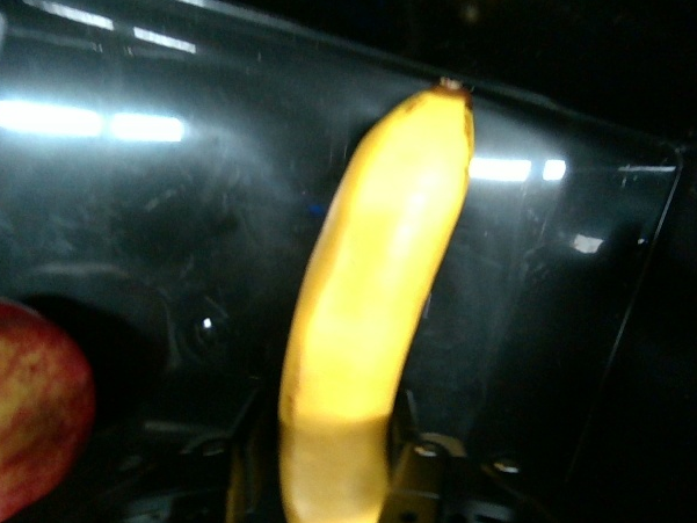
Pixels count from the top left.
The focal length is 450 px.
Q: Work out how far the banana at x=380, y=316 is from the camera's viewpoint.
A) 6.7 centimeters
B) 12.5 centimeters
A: B)
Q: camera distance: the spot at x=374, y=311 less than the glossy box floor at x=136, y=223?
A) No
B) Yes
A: B)
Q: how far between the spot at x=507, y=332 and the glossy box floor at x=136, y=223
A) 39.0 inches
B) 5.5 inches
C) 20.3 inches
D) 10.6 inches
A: B)
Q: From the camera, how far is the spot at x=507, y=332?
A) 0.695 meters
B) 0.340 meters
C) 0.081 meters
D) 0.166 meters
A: D)
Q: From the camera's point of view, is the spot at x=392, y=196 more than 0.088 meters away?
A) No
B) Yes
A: B)
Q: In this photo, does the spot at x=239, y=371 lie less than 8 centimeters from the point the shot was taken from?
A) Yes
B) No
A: B)
